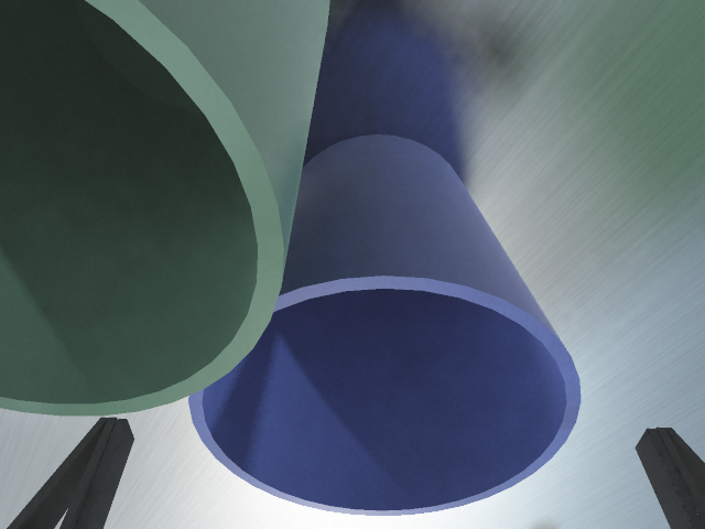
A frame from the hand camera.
- How far does the cup at column 392, row 357 sit to either side of the jaws? Measure in centimeters.
- right: 0.6cm
- In the direction the gripper is pointing, how far off is the mug at column 145, row 192? Measure in centimeters.
- roughly 4.2cm
- Are you pointing at the mug at column 145, row 192 closely enough that the miss is under 3.2cm? (yes/no)
- no
- What's the along-axis gap between the gripper tips and the cup at column 392, row 357? Measure in centimeters.
- roughly 5.5cm
- sideways offset pixel column 278, row 60 vs gripper
Measure in centimeters.
- left: 1.7cm
- How far ahead of the fingertips, along the gripper's axis, is pixel column 228, row 168? Measure in centimeters.
- roughly 5.1cm
- How far is pixel column 138, row 204 displaced sideways from the gripper fingers? Measure in centimeters.
- left: 5.5cm
- Which side of the fingers is pixel column 228, row 168 on, and how far over? Measure in centimeters.
- left: 3.7cm
